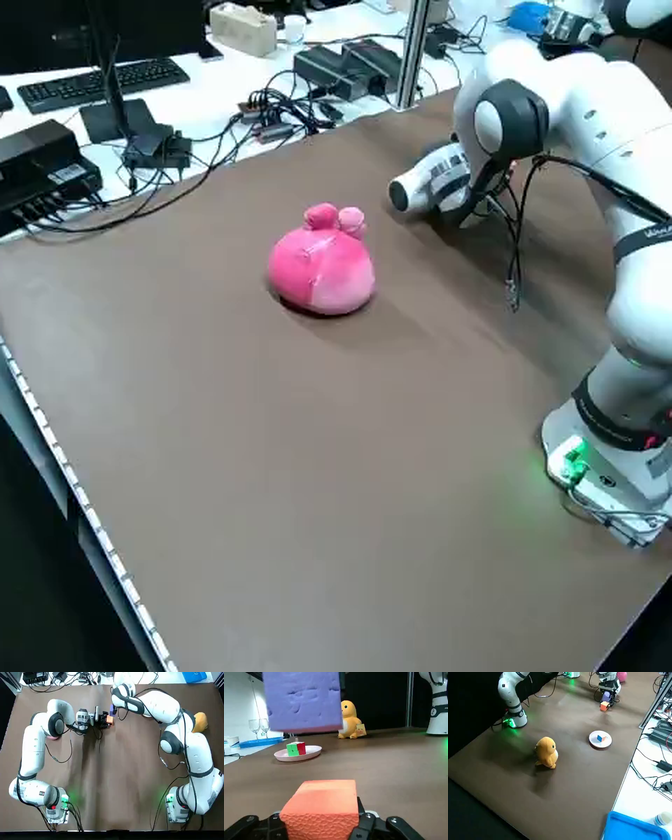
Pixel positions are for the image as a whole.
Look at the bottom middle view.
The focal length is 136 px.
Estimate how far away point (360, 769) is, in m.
0.339
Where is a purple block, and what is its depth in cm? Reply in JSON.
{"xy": [302, 702], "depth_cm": 8.6}
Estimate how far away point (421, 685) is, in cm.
110.4
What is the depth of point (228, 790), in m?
0.291
